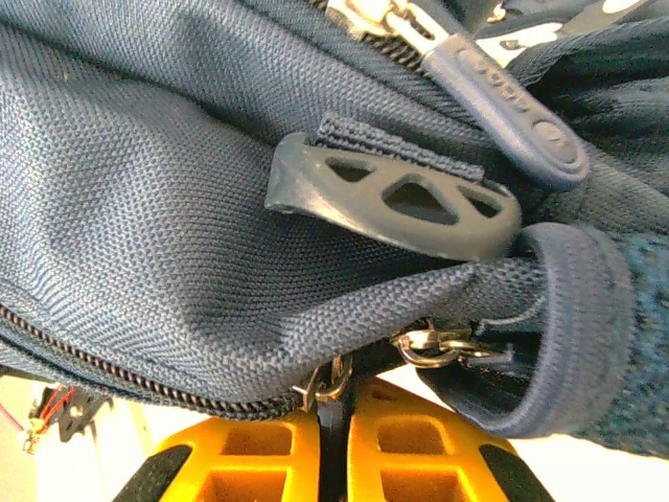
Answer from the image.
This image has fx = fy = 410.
Operator: Which way, left or right, should the backpack at x=157, y=209 be dragged across the image to reach the metal slider at x=325, y=381?
Robot: Right.
Operator: If the metal slider at x=325, y=381 is your reference, is the backpack at x=157, y=209 up or down in this image?
Robot: Up.
